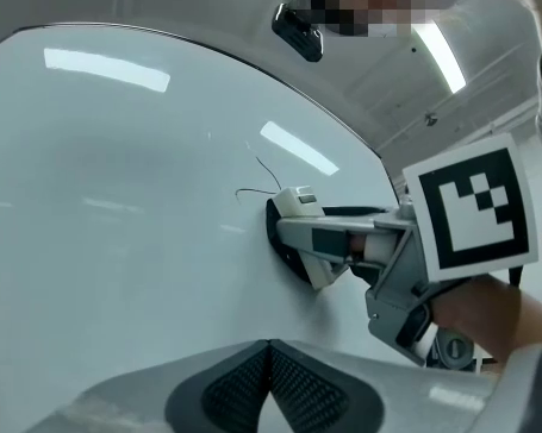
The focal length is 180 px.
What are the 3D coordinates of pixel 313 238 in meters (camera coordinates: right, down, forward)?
(0.035, 0.018, 0.145)

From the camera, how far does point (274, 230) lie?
6.84 inches

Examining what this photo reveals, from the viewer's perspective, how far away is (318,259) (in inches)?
6.63

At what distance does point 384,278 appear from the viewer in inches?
4.09

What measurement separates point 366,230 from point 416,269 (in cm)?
4.1

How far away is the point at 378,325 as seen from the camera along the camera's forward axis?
0.388 feet

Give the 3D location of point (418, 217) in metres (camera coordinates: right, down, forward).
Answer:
(0.080, -0.002, 0.083)

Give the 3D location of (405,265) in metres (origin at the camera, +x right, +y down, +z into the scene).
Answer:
(0.086, 0.028, 0.096)

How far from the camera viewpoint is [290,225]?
0.529 feet

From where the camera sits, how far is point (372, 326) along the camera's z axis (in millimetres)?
121

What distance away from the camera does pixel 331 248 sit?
0.14 m

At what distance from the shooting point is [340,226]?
12.8 cm

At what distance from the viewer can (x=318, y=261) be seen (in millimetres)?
168
